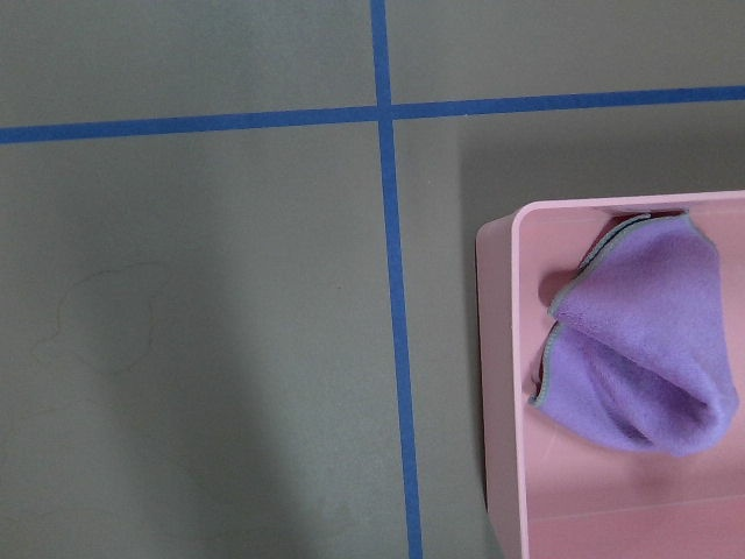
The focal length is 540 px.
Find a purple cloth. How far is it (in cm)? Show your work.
Location: (637, 379)
Edge pixels: (629, 450), (655, 218)
Size in pixels = √((655 - 629)² + (450 - 218)²) = 233 px
True size ≈ 16.4 cm
Depth = focal length · true size / size in pixels = 540 · 16.4 / 233 = 38.0 cm
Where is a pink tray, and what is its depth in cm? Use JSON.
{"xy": [567, 497], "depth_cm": 40.1}
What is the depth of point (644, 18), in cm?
37.7
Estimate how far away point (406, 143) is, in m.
0.37
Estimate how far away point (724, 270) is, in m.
0.40
